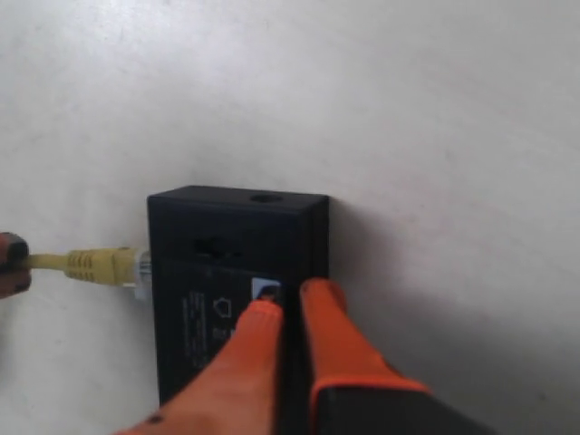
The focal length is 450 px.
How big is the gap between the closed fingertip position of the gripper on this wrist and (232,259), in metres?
0.025

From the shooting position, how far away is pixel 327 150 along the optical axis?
0.129m

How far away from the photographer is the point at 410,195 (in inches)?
4.81

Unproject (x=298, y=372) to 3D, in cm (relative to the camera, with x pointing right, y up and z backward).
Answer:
(0.3, -4.5, -11.7)

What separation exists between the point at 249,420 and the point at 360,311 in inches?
3.08

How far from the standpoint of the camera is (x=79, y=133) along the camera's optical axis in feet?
0.551

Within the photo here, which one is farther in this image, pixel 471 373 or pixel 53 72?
pixel 53 72

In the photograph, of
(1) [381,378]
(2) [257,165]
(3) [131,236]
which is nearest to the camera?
(1) [381,378]

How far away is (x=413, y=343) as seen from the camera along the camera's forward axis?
13.0 cm

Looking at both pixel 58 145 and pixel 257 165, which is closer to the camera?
pixel 257 165

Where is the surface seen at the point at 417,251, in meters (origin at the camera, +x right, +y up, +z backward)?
(0.036, -0.014, -0.124)

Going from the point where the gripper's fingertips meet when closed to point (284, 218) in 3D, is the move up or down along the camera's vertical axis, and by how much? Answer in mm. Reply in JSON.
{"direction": "up", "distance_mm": 29}

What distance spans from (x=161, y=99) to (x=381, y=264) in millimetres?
89

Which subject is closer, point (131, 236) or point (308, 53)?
point (308, 53)

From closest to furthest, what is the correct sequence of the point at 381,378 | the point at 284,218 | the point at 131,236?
1. the point at 381,378
2. the point at 284,218
3. the point at 131,236

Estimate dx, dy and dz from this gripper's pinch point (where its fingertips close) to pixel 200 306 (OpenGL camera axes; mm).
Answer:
(-27, 3, -11)

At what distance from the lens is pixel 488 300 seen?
0.119 meters

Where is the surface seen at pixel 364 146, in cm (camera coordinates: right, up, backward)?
(2.1, 1.5, -12.5)

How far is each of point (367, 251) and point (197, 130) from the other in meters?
0.067

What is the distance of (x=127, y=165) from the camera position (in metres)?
0.161

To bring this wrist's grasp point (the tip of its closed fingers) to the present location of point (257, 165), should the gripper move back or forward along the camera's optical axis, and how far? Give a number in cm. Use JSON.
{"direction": "forward", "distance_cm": 1.9}

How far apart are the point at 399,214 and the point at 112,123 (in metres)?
0.105

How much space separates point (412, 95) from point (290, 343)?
72mm

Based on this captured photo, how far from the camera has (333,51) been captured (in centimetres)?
12.3

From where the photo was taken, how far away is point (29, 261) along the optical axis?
159mm

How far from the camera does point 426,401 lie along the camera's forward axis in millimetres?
67

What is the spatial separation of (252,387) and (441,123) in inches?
3.16
